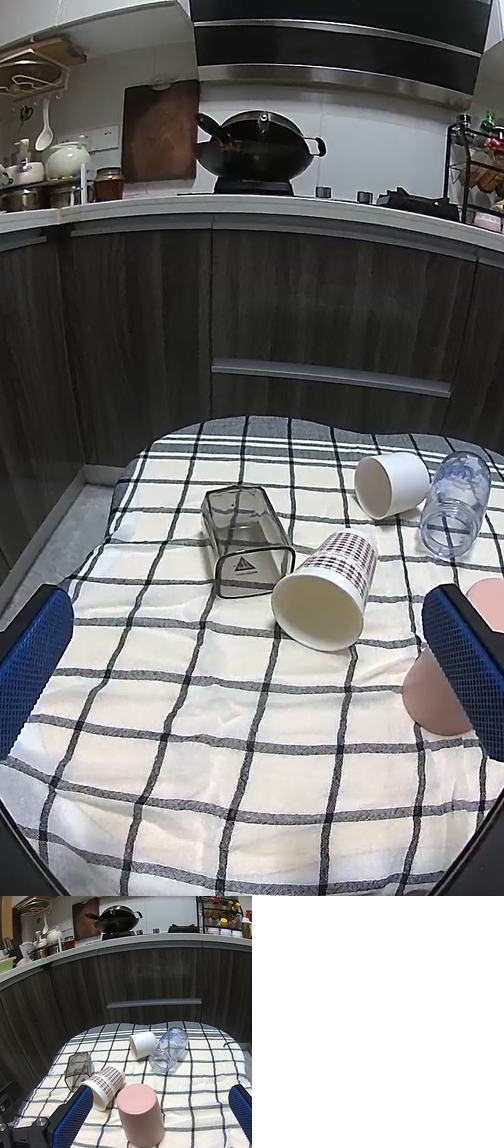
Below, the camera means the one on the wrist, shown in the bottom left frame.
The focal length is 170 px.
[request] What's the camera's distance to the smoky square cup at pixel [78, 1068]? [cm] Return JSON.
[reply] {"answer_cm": 37.5}
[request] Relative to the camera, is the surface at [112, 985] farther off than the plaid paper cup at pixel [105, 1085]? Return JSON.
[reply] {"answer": true}
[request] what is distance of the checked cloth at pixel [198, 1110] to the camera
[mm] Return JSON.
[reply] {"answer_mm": 267}
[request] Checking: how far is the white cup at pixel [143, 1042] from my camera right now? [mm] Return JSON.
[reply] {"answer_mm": 424}
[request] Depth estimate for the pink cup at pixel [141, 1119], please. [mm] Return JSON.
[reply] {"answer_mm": 194}
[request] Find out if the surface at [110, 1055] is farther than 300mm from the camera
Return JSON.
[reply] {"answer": true}
